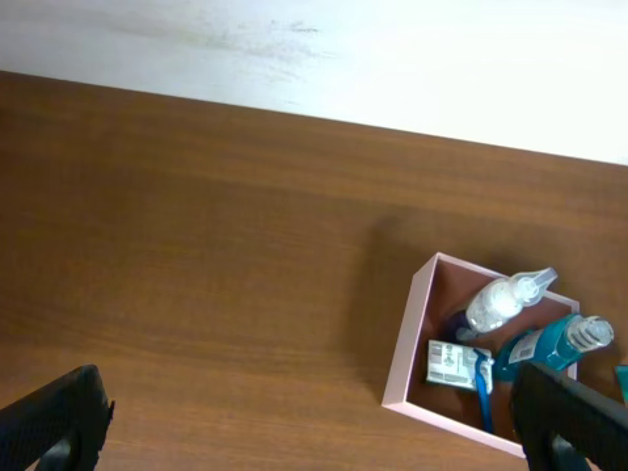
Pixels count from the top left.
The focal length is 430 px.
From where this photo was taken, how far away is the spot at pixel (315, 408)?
about 0.54 meters

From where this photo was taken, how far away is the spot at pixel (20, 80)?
about 0.70 meters

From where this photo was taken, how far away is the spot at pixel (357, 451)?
about 0.52 meters

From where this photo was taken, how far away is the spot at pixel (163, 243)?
about 0.61 meters

